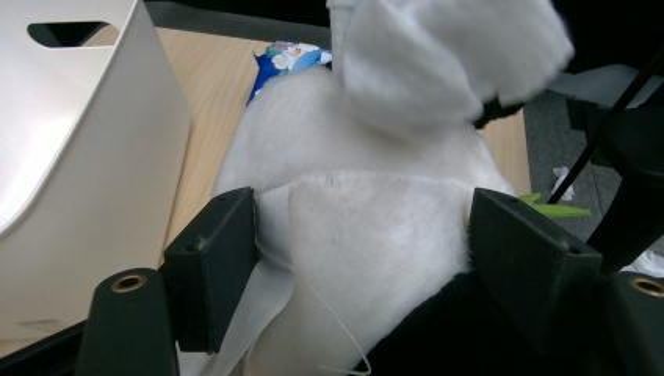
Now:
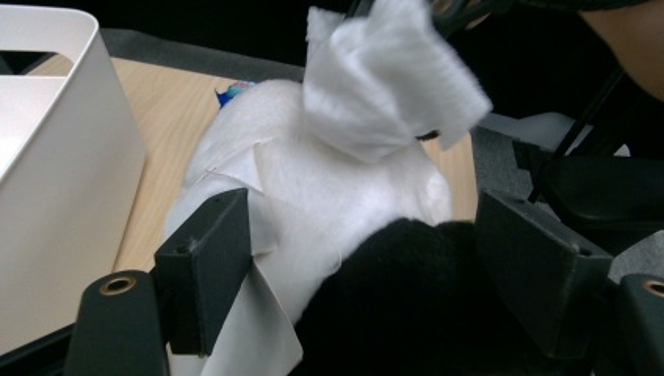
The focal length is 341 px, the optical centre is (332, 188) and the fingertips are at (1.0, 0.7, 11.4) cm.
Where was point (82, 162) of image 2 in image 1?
[134, 127]
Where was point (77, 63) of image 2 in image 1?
[121, 34]
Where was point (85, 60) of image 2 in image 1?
[128, 30]
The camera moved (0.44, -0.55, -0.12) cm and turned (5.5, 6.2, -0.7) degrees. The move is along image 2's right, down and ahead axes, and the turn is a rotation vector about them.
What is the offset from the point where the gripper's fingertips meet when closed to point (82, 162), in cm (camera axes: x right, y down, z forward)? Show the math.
In image 1: (134, 127)
Lens distortion: small
Without the rotation = (134, 127) rotated by (-5.5, -6.2, 0.7) degrees = (85, 154)
Parallax in y = 154 - 162 = -8 px, too small to triangulate
Depth ≈ 23.5 cm
Right of the camera ≈ -17.4 cm
Down from the camera ≈ -1.8 cm
Offset = (right, down, depth) - fingertips = (-17.4, -1.8, 23.5) - (1.0, 0.7, 11.4) = (-18.4, -2.5, 12.1) cm
Between the fingers? no
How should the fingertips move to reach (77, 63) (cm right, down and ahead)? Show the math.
In image 1: (121, 34)
Lens distortion: small
Without the rotation = (121, 34) rotated by (-5.5, -6.2, 0.7) degrees = (78, 59)
Parallax in y = 59 - 63 = -4 px, too small to triangulate
Depth ≈ 23.1 cm
Right of the camera ≈ -17.5 cm
Down from the camera ≈ -8.6 cm
Offset = (right, down, depth) - fingertips = (-17.5, -8.6, 23.1) - (1.0, 0.7, 11.4) = (-18.5, -9.3, 11.7) cm
Between the fingers? no
